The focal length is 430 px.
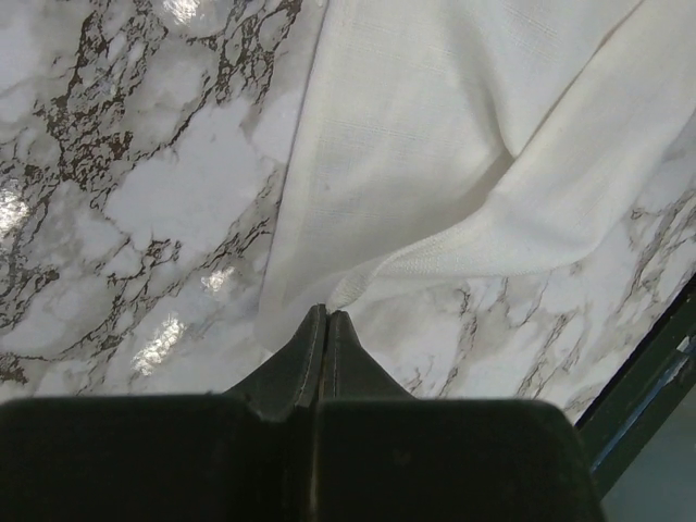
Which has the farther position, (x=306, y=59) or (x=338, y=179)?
(x=338, y=179)

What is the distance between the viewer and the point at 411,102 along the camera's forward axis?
187 millimetres

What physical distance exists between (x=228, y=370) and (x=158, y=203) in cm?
8.1

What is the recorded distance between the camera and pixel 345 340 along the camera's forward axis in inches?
4.31

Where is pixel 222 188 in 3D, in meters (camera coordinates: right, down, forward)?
(-0.049, -0.030, 0.164)

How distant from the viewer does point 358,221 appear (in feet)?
0.642

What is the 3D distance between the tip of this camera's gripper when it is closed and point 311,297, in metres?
0.050

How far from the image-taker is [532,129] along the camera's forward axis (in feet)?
0.708

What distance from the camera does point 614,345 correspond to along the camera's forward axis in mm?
344

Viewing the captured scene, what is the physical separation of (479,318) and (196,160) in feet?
0.597

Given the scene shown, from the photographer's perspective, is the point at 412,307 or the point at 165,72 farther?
the point at 412,307

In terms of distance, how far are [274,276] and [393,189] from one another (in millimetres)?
67

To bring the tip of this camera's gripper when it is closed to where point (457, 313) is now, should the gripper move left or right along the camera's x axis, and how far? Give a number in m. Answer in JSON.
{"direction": "right", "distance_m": 0.068}

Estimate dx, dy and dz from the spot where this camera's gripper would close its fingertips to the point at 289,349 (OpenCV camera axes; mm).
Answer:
(-8, 2, -46)

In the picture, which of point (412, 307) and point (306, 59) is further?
point (412, 307)

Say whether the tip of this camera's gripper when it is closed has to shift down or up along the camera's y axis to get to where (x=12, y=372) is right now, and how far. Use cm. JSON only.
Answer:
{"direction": "down", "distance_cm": 2.0}

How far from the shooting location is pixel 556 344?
11.99 inches

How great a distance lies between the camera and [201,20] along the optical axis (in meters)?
0.142

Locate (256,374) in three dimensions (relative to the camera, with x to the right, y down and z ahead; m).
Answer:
(-0.020, 0.023, 0.089)

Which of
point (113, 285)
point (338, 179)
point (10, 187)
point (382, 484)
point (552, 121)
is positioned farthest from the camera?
point (552, 121)

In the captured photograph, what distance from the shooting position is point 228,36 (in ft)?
0.482

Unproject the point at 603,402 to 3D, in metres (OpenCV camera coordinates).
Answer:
(0.223, 0.121, 0.373)

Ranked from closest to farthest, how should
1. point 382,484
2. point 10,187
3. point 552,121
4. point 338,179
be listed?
point 382,484, point 10,187, point 338,179, point 552,121

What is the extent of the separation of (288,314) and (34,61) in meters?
0.127

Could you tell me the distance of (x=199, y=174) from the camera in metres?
0.158

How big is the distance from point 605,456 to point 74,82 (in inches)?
19.40

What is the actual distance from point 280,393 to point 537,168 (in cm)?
19.4
